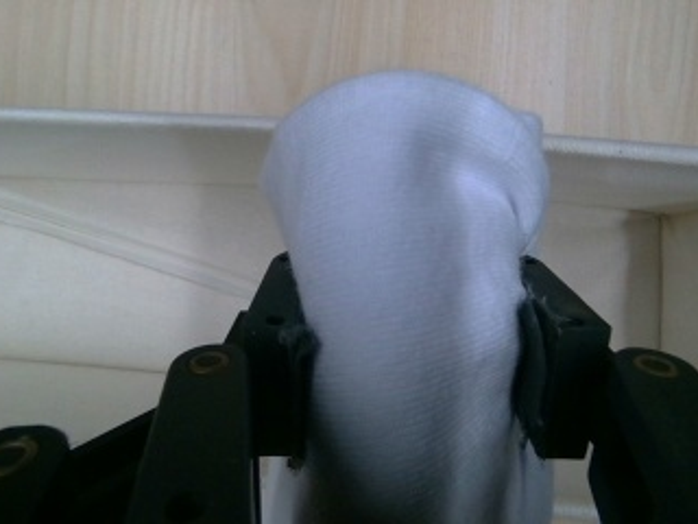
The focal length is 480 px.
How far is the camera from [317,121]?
86mm

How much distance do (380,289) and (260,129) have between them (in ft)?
0.264

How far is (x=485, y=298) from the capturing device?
8.2cm

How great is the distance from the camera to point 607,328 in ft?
0.239

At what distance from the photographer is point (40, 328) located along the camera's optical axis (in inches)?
9.55

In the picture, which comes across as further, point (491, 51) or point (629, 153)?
point (491, 51)

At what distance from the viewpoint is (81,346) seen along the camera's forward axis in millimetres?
240

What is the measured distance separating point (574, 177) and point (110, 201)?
0.214 m

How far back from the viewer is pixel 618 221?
0.706 ft

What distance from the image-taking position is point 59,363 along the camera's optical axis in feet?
0.796

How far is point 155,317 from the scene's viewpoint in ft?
0.774

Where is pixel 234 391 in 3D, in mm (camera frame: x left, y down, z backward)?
(16, 18, -65)

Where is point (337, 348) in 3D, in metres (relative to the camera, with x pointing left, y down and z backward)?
(0.002, 0.014, -0.080)

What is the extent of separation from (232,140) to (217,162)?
0.118 feet

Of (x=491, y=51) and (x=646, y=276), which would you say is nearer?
(x=646, y=276)

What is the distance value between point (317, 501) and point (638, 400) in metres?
0.054

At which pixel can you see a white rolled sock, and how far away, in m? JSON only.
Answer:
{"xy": [406, 271], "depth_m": 0.080}

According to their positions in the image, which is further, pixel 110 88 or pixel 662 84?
pixel 110 88
